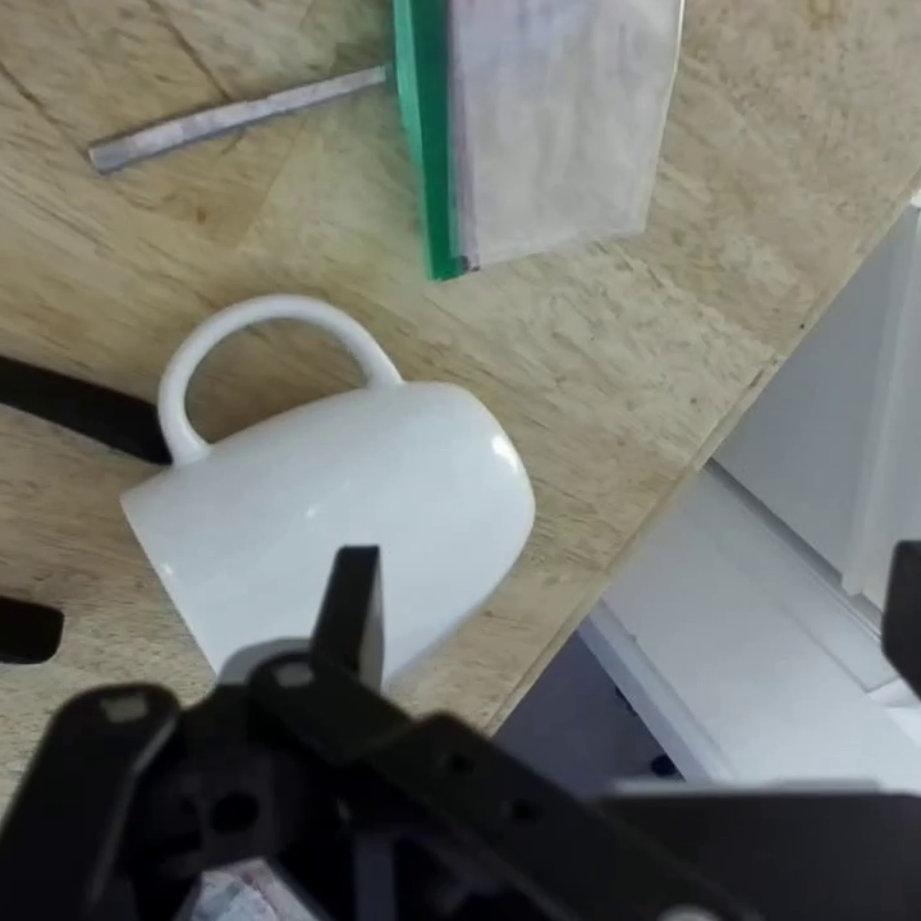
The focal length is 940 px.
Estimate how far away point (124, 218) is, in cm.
26.6
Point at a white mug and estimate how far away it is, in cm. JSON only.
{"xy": [385, 468], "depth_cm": 27.2}
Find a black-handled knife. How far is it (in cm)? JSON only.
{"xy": [96, 411], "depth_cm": 28.4}
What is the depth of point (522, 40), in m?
0.272
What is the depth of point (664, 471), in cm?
41.2
